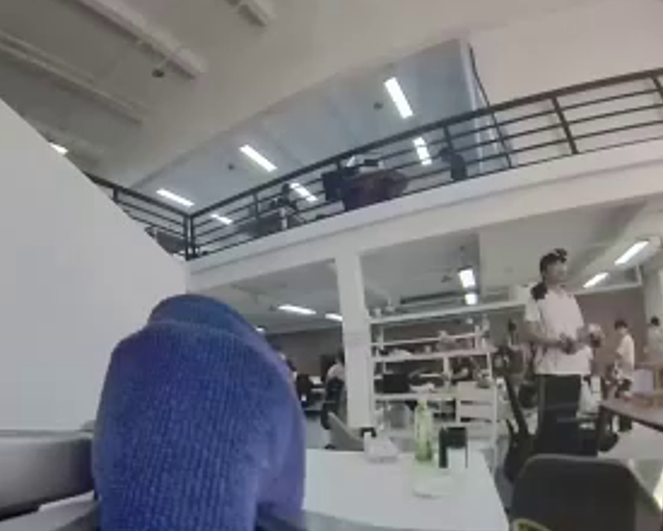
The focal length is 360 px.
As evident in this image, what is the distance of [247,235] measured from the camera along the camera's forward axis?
5587 millimetres

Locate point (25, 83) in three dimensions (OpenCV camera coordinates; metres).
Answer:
(-4.838, -3.479, 4.545)

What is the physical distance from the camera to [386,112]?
6987mm

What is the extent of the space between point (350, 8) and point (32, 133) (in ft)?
15.841

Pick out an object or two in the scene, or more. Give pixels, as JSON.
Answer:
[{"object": "cloth", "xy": [184, 503]}]

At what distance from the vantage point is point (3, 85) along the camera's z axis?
14.310ft

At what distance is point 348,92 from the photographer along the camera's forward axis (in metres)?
6.430

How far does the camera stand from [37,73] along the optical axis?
4522 millimetres

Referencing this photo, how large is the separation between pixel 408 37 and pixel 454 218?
100.57 inches

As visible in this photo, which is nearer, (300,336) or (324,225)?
(324,225)

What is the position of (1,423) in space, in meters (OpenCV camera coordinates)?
(-1.639, 0.804, 1.216)

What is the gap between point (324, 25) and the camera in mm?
5195

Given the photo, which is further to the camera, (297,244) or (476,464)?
(297,244)

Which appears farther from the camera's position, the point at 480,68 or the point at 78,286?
the point at 480,68

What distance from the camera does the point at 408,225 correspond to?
420.3cm

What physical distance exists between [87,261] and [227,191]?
21.998 ft

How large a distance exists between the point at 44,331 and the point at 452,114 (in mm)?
7491

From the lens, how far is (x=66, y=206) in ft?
6.543
